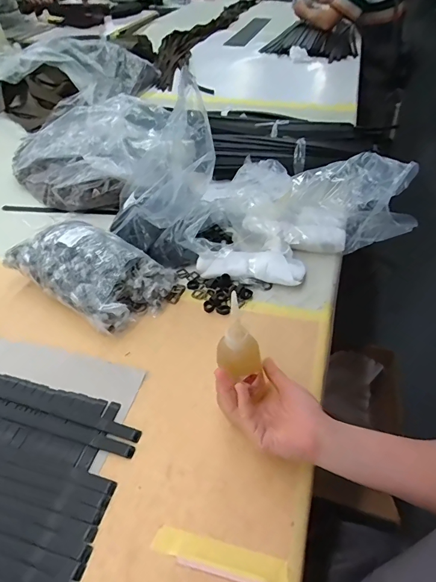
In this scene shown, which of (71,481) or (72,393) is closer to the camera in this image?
(71,481)

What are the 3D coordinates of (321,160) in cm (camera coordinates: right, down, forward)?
(24.4, -30.8, 88.6)

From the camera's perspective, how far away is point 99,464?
0.450 meters

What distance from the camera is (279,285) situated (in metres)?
0.646

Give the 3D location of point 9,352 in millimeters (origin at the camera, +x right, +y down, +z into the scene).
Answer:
(-319, 95, 575)

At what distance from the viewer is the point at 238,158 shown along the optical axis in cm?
89.2

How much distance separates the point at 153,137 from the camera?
0.878 m

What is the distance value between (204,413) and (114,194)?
546 millimetres

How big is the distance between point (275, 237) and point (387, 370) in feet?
2.512

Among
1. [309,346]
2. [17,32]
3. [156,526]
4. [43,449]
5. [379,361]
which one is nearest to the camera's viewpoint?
[156,526]

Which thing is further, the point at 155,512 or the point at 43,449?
the point at 43,449

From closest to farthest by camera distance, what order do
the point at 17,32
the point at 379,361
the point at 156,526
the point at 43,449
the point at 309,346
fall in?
1. the point at 156,526
2. the point at 43,449
3. the point at 309,346
4. the point at 379,361
5. the point at 17,32

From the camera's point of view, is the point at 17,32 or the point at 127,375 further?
the point at 17,32

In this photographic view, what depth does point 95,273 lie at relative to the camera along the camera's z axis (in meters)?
0.586

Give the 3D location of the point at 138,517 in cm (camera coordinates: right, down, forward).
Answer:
(-8.7, 25.0, 41.4)

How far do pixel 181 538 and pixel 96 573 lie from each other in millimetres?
90

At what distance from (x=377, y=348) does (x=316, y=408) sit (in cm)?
83.3

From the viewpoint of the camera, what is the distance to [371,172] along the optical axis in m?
0.647

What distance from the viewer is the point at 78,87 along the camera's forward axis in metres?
1.295

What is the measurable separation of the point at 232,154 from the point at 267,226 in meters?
0.293

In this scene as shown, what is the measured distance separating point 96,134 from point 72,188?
13.9 cm

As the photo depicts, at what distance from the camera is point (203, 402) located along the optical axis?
1.676ft

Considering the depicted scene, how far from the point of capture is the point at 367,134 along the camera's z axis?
1.008 metres
